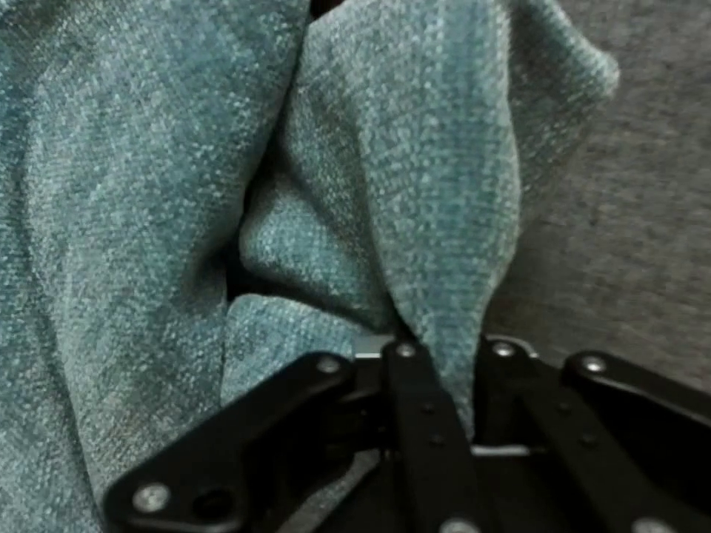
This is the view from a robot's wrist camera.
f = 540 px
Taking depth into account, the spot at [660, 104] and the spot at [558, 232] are 6.0 centimetres apart.
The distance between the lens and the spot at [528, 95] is 16.5 centimetres.
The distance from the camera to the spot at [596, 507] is 7.5 centimetres.
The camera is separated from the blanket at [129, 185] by 18.1 centimetres.
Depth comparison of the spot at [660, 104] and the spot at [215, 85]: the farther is the spot at [660, 104].
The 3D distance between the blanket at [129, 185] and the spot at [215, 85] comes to 4.5 centimetres.
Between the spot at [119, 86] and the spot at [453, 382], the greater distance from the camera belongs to the spot at [119, 86].
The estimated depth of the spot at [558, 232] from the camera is 22.7 centimetres.
